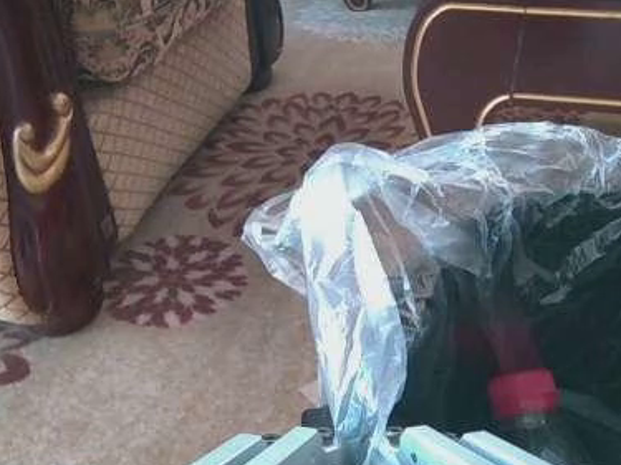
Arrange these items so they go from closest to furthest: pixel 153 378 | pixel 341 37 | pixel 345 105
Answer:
pixel 153 378, pixel 345 105, pixel 341 37

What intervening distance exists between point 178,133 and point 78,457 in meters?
0.588

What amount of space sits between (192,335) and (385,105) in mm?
774

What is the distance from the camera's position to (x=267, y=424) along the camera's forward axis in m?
0.758

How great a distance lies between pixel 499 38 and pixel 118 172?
55.3cm

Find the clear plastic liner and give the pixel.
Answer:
(355, 245)

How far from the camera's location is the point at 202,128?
48.87 inches

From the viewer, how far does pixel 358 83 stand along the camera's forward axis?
155.9cm

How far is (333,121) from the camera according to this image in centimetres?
140.2

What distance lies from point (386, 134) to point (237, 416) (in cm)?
74.9

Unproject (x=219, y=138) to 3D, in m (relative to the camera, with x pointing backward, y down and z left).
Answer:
(-1.354, -0.192, 0.186)

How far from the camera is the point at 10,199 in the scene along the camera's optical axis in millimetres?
748

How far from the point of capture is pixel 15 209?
0.752 m

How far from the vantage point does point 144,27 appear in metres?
0.875

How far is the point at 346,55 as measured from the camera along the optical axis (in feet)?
5.577

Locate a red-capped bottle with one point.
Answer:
(524, 393)

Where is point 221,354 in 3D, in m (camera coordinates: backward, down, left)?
(-0.854, 0.162, 0.118)

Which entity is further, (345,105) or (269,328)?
(345,105)

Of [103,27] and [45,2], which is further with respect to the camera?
[103,27]
